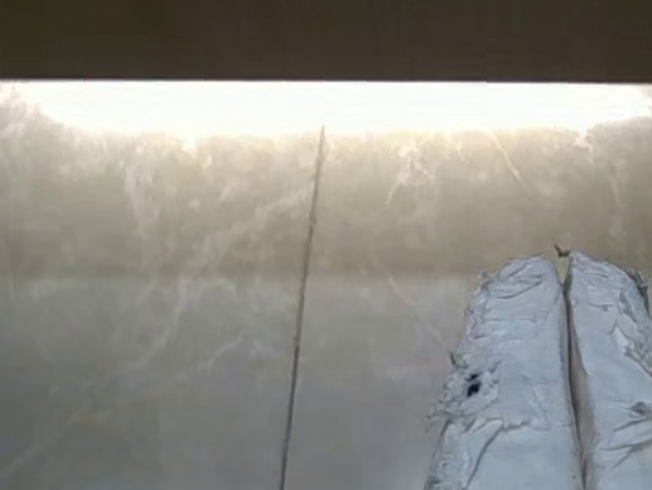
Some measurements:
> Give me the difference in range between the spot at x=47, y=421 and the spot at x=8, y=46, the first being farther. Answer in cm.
10.5 centimeters
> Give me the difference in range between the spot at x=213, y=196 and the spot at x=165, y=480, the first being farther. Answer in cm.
13.7 centimeters
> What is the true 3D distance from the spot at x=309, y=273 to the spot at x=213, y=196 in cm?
13.3 centimeters
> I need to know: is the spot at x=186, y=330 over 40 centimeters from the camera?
yes
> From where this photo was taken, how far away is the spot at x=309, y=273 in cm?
77.5 centimeters
